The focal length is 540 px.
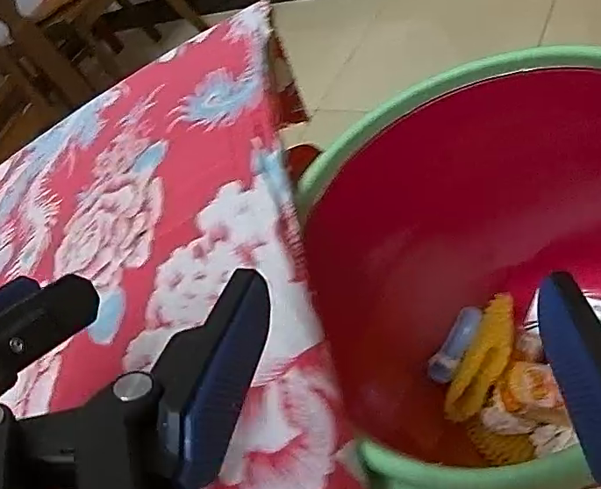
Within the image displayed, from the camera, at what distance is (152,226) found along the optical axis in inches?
13.28

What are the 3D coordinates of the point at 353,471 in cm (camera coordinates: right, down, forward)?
(1.7, 9.2, 20.3)

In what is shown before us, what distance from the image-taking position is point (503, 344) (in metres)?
0.365

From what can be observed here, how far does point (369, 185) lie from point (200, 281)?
12.7 cm

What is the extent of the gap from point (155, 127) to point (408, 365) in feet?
0.868

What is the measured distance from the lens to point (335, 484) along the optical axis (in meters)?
0.195

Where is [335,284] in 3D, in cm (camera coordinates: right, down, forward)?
(2.1, 2.4, 33.0)

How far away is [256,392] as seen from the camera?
22.9cm

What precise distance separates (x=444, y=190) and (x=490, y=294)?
0.130m

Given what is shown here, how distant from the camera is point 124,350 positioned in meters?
0.287

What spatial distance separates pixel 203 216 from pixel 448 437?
242mm

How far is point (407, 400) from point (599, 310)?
178mm

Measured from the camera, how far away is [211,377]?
90 mm

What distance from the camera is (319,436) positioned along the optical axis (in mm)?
206

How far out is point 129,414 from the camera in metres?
0.078

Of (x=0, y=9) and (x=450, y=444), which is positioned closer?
(x=450, y=444)

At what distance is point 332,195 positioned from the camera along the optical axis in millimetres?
328

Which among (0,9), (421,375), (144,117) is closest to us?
(421,375)

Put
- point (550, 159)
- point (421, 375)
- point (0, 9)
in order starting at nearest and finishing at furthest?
point (550, 159) < point (421, 375) < point (0, 9)

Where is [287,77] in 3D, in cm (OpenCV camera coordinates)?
(-1.6, -16.6, 52.7)

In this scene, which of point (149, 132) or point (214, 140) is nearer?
point (214, 140)

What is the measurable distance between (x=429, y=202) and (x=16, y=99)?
123.7cm

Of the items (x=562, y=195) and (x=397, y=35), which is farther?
(x=397, y=35)
